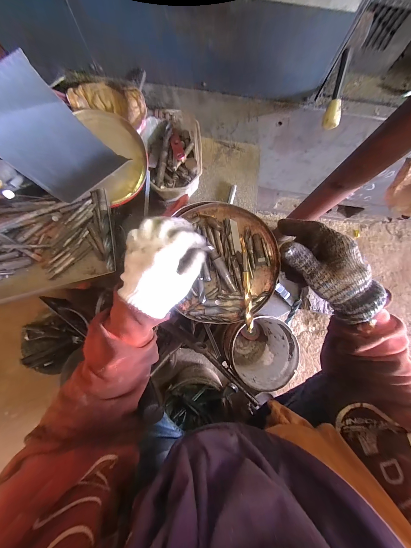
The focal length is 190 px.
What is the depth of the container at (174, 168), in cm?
40.2
